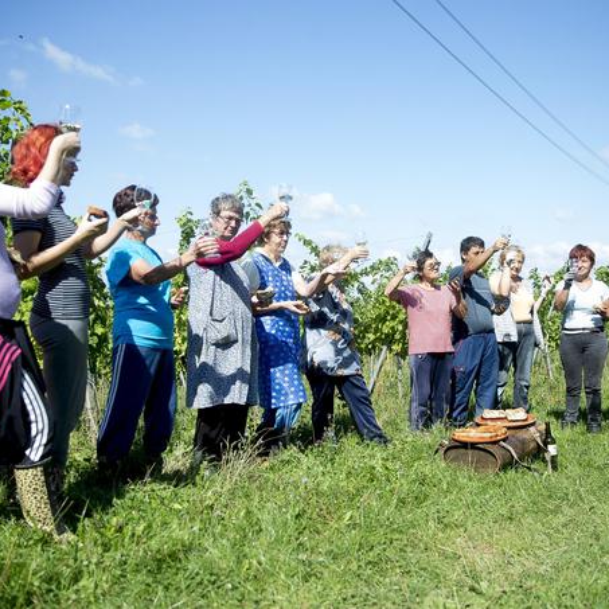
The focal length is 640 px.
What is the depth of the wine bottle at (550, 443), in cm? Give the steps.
Edges: (546, 421), (554, 471)
Physical size ~ 34.2 cm
Size in the image = sqrt((554 - 546)**2 + (471 - 421)**2) = 51 px
Depth = focal length * physical size / size in the image = 640 * 34.2 / 51 = 429.2 cm
